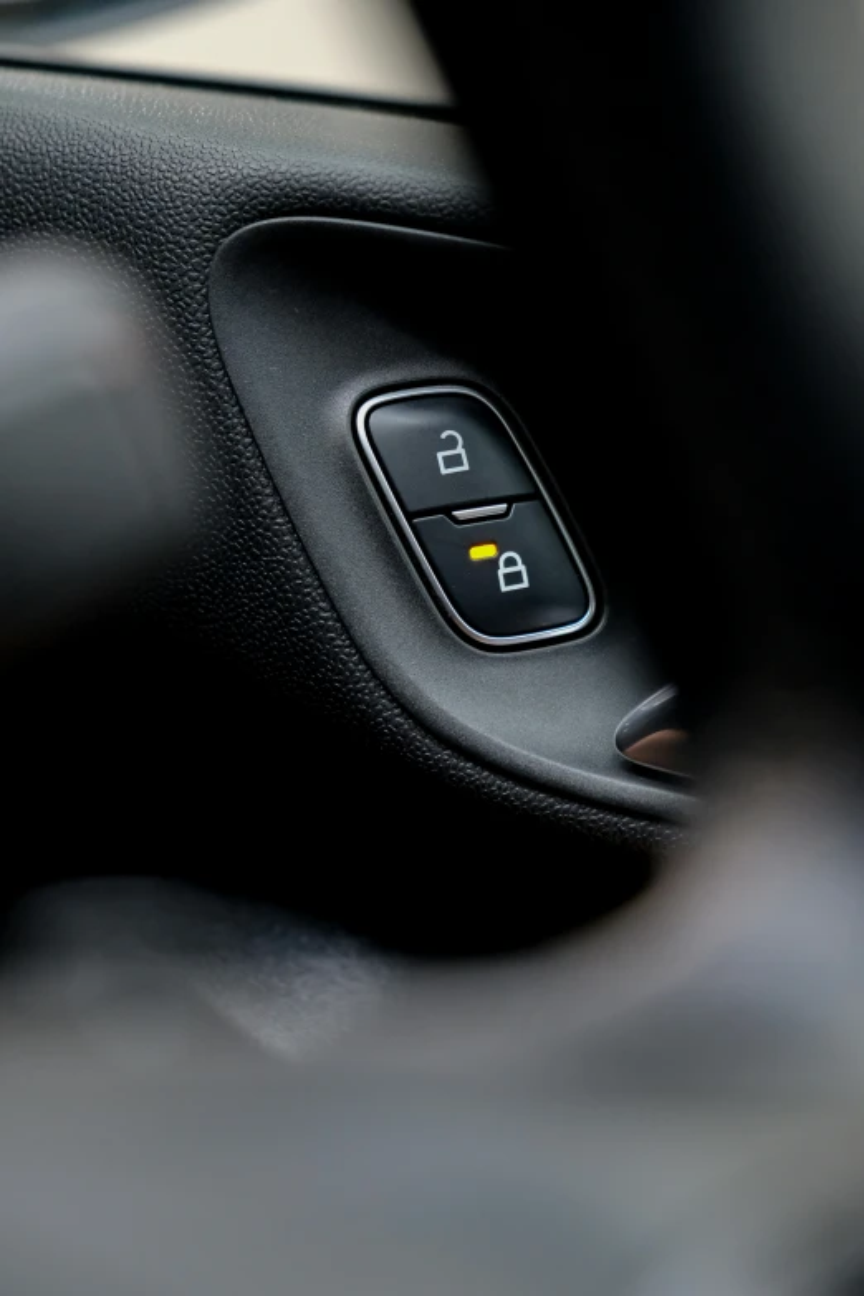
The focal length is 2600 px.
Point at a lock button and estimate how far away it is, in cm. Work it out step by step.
Position in the image: (507, 573)
Edge pixels: (412, 528), (590, 613)
Span in pixels = sqrt((590 - 412)^2 + (613 - 528)^2) = 197 px
Real span ≈ 2.9 cm
Depth = focal length * real span / span in pixels = 2600 * 2.9 / 197 = 38.3 cm
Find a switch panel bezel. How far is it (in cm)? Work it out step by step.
Position in the image: (417, 547)
Edge pixels: (378, 394), (556, 639)
Span in pixels = sqrt((556 - 378)^2 + (639 - 394)^2) = 303 px
Real span ≈ 4.5 cm
Depth = focal length * real span / span in pixels = 2600 * 4.5 / 303 = 38.6 cm
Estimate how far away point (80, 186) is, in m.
0.38
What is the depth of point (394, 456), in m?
0.38
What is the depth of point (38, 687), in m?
0.41
